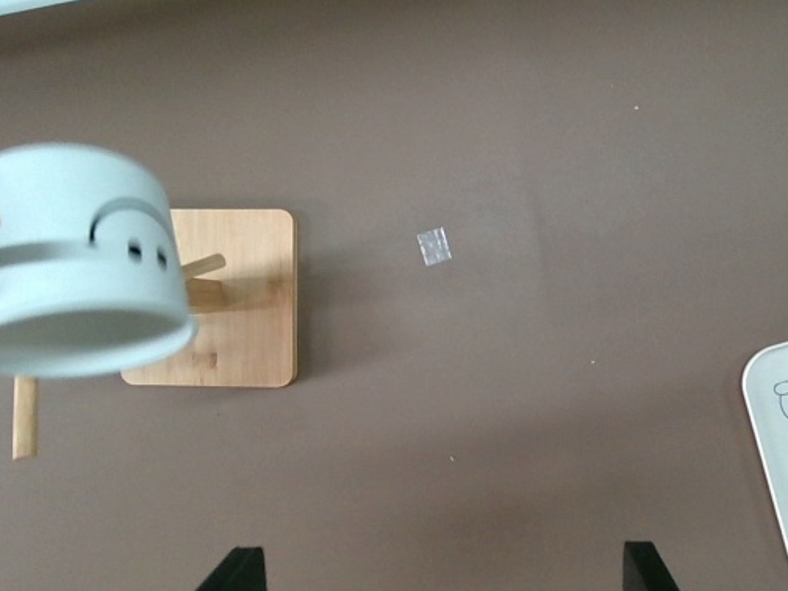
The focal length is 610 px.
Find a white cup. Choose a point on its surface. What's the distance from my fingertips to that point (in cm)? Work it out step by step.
Where the fingertips would meet: at (448, 557), depth ≈ 16.4 cm
White cup: at (83, 291), depth ≈ 26.1 cm
Forward = object depth - fingertip depth = 26.1 - 16.4 = 9.7 cm
Right of the fingertips ≈ -16.5 cm
Down from the fingertips ≈ -7.8 cm
Distance = √(forward² + right² + down²) = √(9.7² + (-16.5)² + (-7.8)²) = 20.7 cm
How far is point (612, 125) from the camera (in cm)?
53.5
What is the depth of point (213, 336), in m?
0.55
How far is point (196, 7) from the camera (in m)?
0.55
